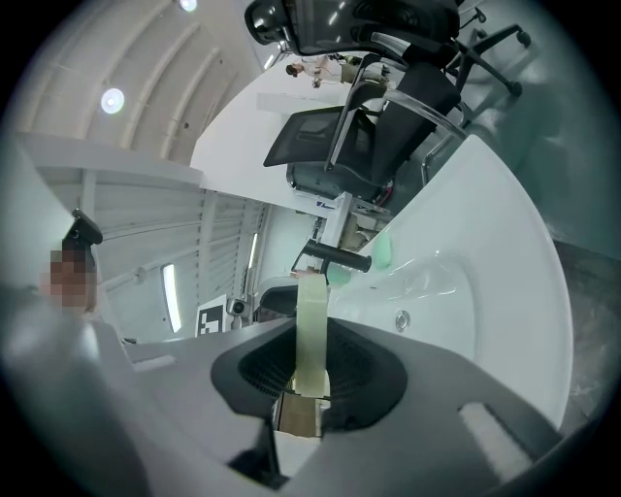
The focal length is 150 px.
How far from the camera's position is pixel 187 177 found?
4.586ft

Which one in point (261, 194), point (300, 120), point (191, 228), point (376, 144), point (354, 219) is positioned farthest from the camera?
point (191, 228)

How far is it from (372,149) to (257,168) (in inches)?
67.77

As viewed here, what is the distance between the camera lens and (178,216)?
5.433 ft

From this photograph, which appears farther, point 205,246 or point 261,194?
point 205,246

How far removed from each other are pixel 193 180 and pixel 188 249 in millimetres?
1203

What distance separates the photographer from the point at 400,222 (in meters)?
0.267

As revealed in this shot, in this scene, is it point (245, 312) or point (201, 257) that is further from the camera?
point (201, 257)

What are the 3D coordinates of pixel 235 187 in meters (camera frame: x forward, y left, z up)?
(1.743, 1.032, 0.771)

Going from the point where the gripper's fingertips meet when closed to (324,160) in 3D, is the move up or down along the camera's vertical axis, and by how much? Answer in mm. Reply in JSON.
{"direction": "up", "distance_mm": 392}

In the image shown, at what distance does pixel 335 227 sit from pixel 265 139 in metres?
2.149

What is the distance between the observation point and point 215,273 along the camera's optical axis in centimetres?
316.4

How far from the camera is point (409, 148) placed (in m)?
0.360

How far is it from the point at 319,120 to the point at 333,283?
0.800m

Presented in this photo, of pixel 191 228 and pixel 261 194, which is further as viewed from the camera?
pixel 191 228

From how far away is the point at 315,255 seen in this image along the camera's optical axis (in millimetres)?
370

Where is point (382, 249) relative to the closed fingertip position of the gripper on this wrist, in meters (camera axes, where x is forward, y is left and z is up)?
(0.185, -0.155, 0.044)

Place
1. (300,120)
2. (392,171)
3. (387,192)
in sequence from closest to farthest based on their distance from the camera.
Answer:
(392,171) < (300,120) < (387,192)

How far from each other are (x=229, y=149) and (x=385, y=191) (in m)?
2.410

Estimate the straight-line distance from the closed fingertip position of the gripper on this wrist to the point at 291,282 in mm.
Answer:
103

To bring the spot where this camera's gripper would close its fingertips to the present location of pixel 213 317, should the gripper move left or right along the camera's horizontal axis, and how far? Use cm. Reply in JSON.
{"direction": "left", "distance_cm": 15.0}

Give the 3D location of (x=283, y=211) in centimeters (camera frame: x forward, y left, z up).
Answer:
(497.6, 100.9, 120.7)

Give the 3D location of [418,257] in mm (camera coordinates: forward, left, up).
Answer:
(203, -169, -19)

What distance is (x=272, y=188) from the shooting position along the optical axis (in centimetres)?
178.0

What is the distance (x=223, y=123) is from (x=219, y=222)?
2.033m

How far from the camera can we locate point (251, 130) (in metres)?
2.041

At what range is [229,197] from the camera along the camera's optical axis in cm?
287.2
